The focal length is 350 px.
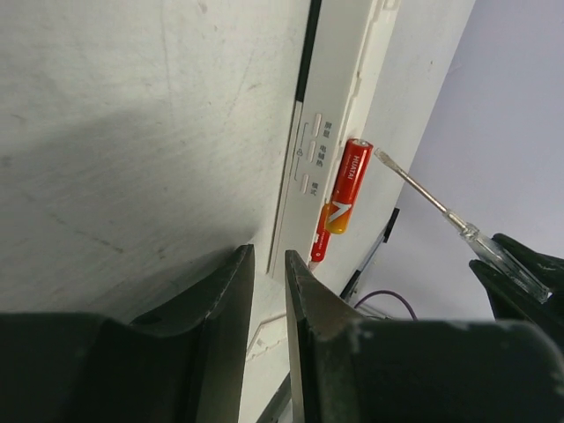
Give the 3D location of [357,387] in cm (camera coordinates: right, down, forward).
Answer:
(0.7, 1.5, 3.0)

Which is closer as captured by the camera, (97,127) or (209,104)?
(97,127)

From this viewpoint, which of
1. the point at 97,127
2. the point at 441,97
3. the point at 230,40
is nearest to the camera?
the point at 97,127

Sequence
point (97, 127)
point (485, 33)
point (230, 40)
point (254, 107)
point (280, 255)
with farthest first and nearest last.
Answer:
point (485, 33), point (280, 255), point (254, 107), point (230, 40), point (97, 127)

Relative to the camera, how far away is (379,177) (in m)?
0.382

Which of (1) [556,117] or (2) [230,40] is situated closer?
(2) [230,40]

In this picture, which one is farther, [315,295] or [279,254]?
[279,254]

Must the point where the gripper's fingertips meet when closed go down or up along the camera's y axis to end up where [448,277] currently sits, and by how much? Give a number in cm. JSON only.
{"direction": "down", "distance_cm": 11.6}

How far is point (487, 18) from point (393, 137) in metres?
0.316

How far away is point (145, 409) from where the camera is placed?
45mm

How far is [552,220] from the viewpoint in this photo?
1.922ft

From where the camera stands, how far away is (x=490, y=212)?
0.632 metres

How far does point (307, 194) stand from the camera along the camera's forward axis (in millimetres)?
153

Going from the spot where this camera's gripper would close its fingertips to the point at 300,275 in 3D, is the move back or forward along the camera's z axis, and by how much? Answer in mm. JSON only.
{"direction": "back", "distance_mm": 41}

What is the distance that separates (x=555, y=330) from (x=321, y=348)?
0.187 meters

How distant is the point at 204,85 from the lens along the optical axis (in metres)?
0.090

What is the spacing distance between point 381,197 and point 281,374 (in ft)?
0.831

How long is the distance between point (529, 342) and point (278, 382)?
384 mm

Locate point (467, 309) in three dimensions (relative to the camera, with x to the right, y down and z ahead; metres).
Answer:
(0.412, 0.207, 0.755)

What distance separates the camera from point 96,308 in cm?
9.0

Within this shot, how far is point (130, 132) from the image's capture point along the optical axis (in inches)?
3.02

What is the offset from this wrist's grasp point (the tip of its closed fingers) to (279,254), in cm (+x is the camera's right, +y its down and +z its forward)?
(0.5, 0.3, 3.0)

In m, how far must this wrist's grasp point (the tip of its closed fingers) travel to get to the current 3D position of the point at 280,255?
0.031

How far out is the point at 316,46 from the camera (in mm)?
122

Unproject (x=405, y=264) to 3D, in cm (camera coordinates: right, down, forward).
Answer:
(28.5, 11.2, 78.4)

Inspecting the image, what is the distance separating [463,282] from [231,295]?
763mm
